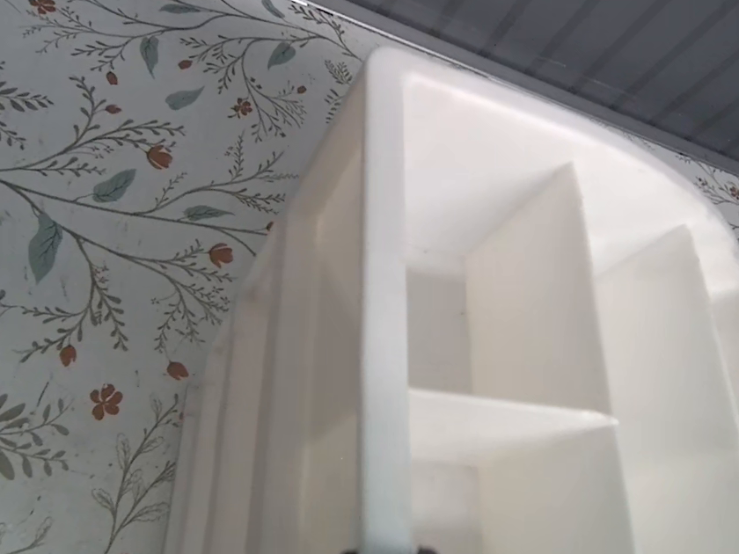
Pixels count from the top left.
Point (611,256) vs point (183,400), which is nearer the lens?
Point (611,256)
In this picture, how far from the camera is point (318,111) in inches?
18.1 inches
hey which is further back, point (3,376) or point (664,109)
Point (664,109)
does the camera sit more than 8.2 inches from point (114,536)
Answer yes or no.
Yes
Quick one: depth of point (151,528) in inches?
12.5 inches
